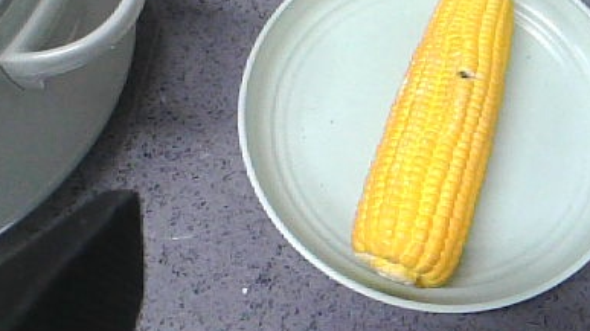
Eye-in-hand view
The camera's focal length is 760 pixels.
Question: Question for the scene: gripper goes 56 cm ahead in its facing direction — is the light green plate still beyond it? Answer yes or no.
Answer: no

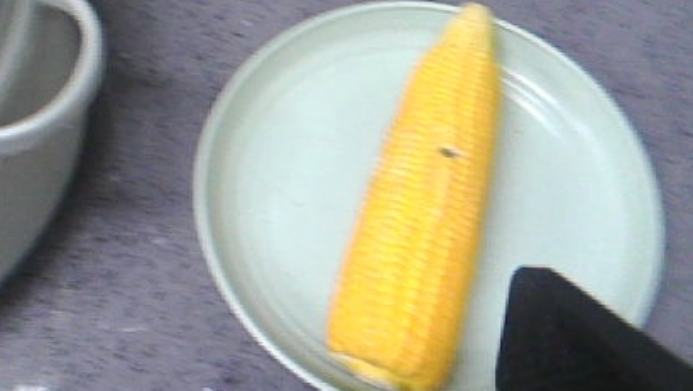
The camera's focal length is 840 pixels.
Question: Question for the scene: gripper goes 30 cm ahead in its facing direction — is the corn located at x=398, y=310 still beyond it? Answer yes or no.
Answer: no

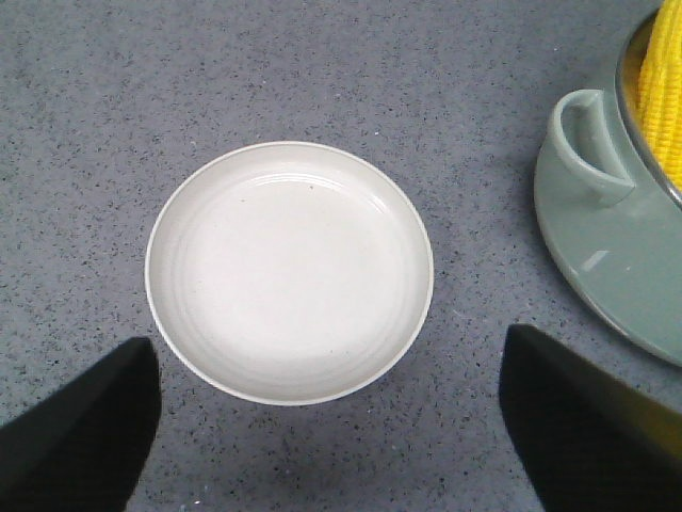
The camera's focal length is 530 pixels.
Question: Question for the scene: gripper goes 50 cm ahead in its facing direction — is the white plate still beyond it? Answer yes or no.
Answer: no

